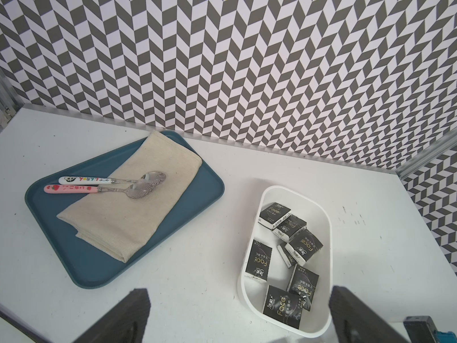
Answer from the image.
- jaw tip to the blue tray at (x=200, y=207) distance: 334 mm.
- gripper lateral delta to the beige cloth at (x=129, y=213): Left: 181 mm.
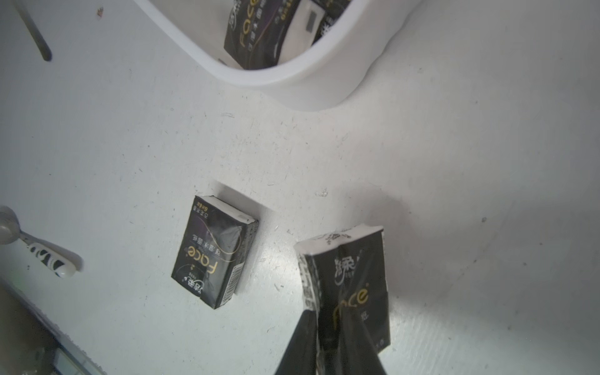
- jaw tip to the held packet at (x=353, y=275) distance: 23 mm.
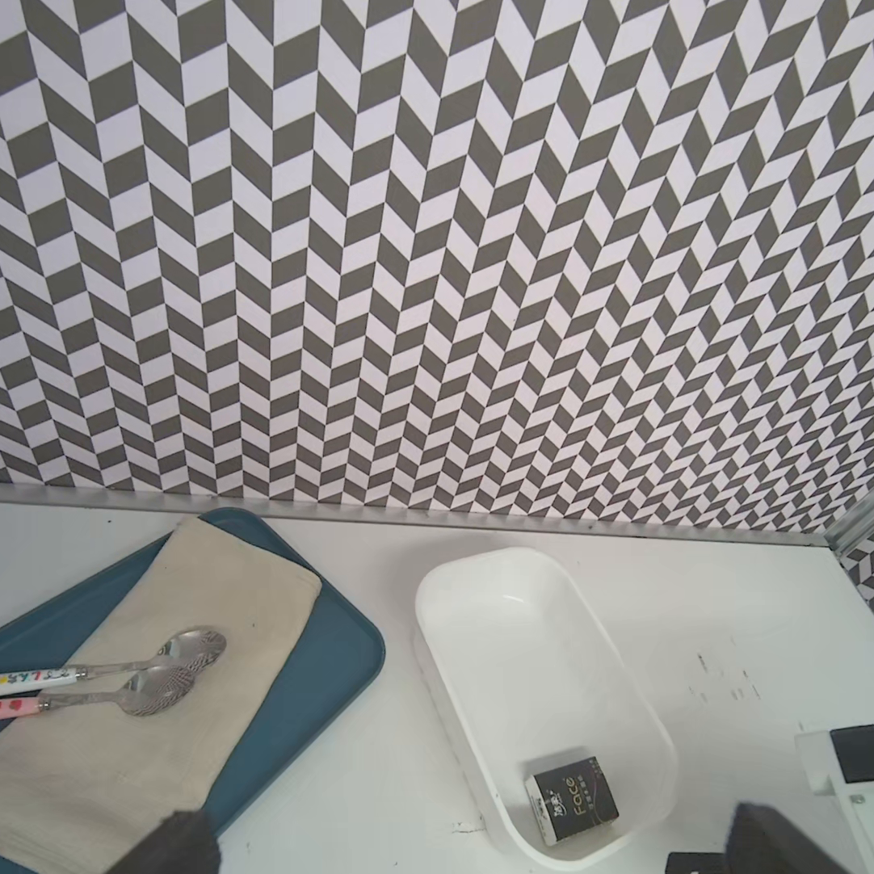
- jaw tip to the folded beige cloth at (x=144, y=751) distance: 381 mm.
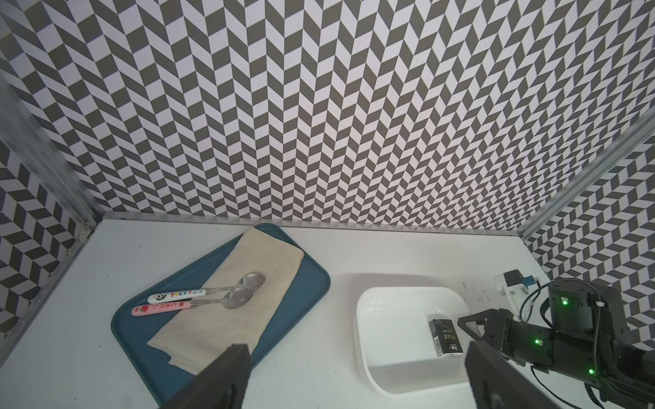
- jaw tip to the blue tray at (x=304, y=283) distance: 414 mm.
